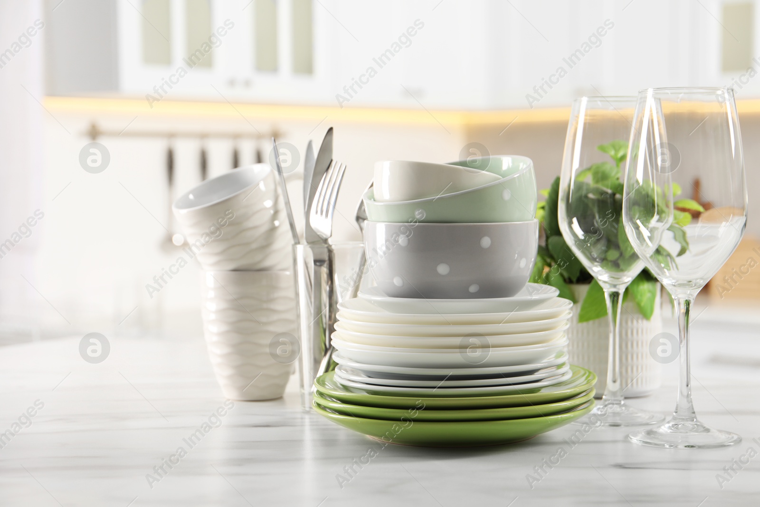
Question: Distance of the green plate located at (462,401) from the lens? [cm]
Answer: 85.3 centimetres

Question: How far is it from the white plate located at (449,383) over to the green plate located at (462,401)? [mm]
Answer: 17 millimetres

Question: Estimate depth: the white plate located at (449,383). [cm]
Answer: 86.2 centimetres

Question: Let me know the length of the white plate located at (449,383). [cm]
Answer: 17.0 centimetres

